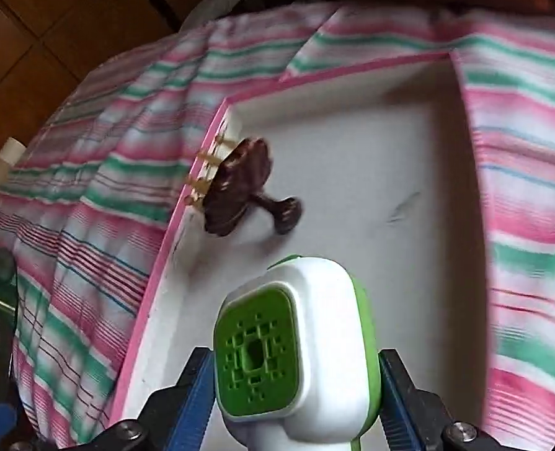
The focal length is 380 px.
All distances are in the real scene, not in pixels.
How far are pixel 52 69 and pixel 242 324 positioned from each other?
1074 mm

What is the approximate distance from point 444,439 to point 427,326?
100 mm

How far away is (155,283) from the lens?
0.228 m

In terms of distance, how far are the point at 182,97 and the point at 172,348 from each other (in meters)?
0.306

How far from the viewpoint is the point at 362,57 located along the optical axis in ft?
1.008

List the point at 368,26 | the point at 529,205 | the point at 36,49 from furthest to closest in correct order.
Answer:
1. the point at 36,49
2. the point at 368,26
3. the point at 529,205

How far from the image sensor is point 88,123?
578 millimetres

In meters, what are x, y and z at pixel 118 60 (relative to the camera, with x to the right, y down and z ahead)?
(-0.346, -0.362, 0.723)

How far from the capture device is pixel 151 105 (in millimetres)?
446

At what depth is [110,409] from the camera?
222 mm

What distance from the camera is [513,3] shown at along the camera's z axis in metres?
0.247

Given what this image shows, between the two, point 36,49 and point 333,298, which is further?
point 36,49

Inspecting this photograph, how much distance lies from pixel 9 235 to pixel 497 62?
674 mm

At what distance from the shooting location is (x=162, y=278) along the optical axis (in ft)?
0.761

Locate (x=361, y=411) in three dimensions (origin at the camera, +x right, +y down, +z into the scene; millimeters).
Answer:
(21, 46, 85)

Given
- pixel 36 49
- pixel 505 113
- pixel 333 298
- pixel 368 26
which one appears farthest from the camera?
pixel 36 49

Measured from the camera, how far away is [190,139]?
35.2 cm

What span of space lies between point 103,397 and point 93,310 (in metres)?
0.086

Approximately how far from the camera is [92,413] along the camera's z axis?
0.733ft

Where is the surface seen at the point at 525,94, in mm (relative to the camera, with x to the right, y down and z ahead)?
(166, -93, 208)

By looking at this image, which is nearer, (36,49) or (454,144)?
(454,144)

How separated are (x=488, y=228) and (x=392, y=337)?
6.7 centimetres

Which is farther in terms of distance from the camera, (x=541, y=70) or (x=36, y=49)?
(x=36, y=49)
